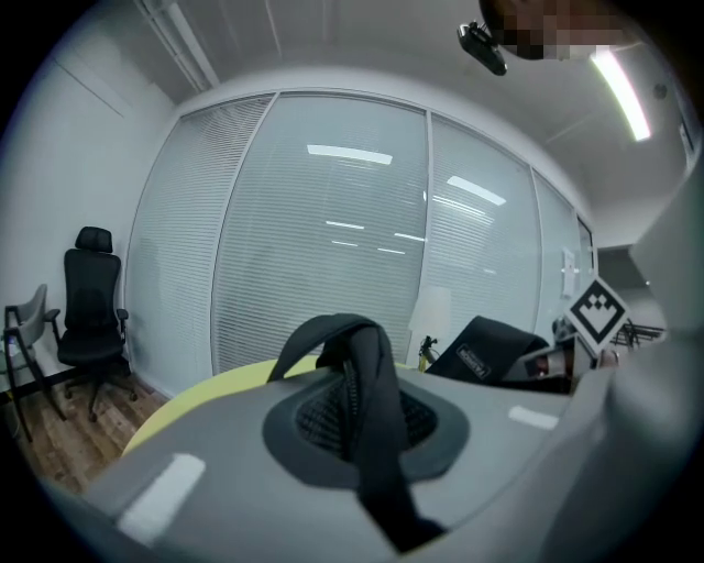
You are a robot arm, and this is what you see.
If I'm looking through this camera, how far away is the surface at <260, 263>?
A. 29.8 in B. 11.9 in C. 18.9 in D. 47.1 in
A
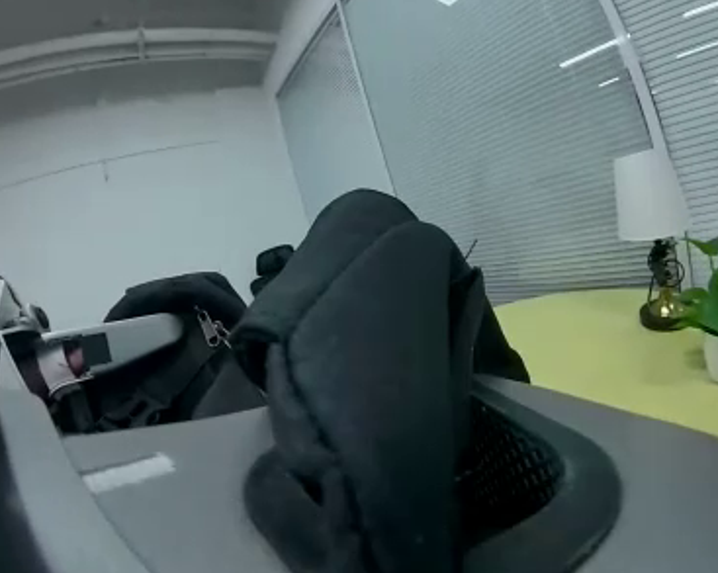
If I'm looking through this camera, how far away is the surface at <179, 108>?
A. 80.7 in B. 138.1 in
A
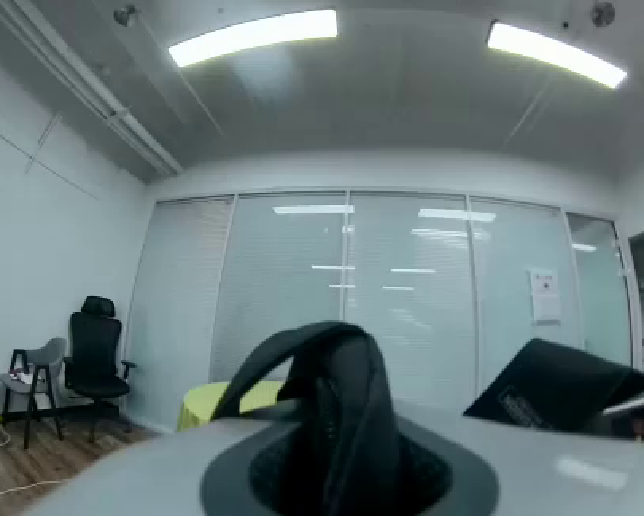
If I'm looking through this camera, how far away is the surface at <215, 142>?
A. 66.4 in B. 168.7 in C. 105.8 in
C
